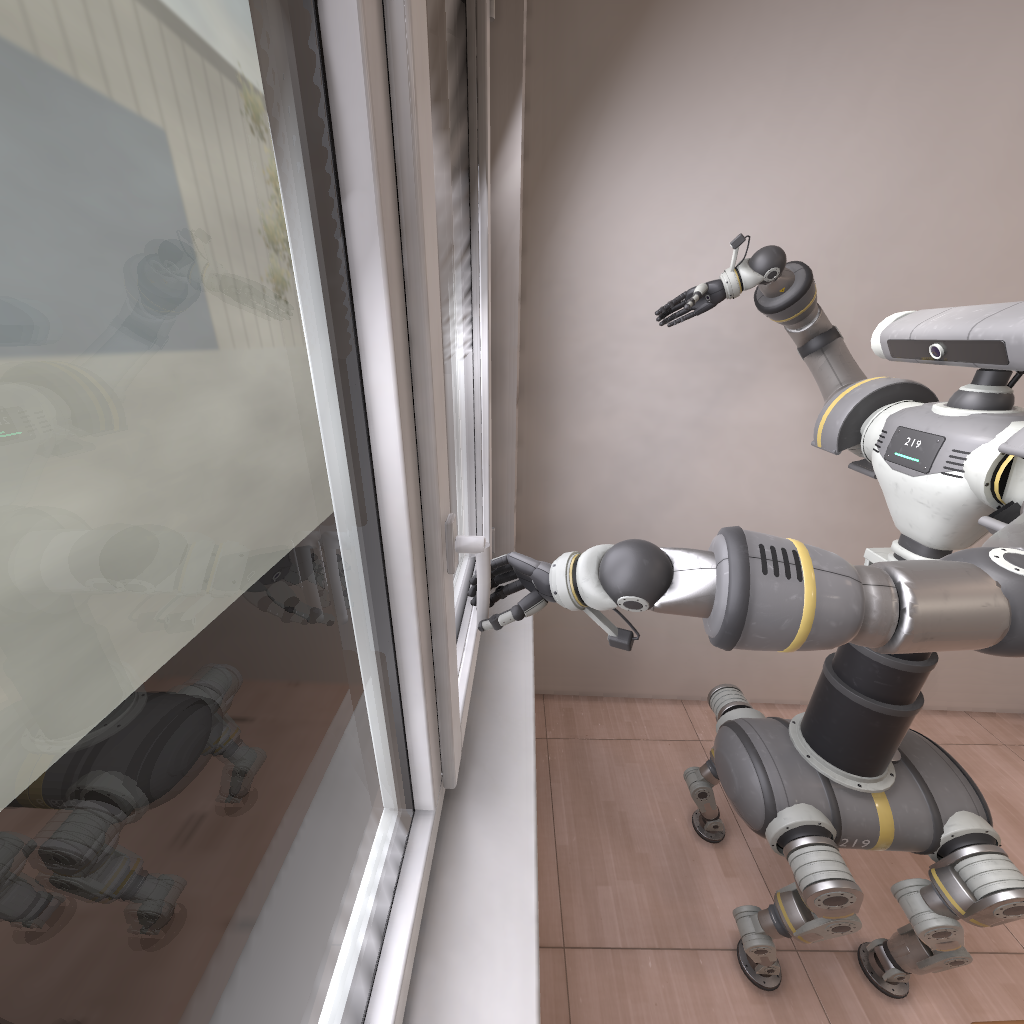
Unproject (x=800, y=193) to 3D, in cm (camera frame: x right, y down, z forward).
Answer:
(76.2, -84.2, 108.8)

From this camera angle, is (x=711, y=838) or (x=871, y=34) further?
(x=711, y=838)

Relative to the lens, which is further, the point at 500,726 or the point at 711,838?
the point at 711,838

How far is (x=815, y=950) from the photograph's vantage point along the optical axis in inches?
41.86

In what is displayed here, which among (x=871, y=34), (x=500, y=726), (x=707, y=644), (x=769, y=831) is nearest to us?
(x=500, y=726)

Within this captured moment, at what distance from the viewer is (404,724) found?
51.2cm

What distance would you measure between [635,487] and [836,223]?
883 mm

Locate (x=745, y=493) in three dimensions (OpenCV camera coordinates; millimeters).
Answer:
(804, -64, 1418)

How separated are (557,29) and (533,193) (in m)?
0.32

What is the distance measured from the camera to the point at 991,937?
109.1cm

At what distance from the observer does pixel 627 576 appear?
0.39m

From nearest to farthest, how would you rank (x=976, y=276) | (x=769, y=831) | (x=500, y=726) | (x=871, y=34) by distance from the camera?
(x=500, y=726) < (x=769, y=831) < (x=871, y=34) < (x=976, y=276)

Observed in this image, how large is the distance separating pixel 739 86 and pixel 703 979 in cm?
219.4

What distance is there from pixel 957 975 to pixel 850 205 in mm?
1980

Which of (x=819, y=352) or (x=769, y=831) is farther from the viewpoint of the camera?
(x=819, y=352)

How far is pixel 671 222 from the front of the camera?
112.3 cm

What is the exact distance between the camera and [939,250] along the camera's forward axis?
1.13 metres

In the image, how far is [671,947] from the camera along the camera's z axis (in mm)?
1064

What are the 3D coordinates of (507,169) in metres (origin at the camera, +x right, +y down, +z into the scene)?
(-0.010, -0.741, 0.891)

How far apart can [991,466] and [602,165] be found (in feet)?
3.53

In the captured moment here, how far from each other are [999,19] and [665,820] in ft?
7.43

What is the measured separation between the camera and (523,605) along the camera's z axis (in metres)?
0.49

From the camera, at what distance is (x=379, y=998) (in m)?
0.41
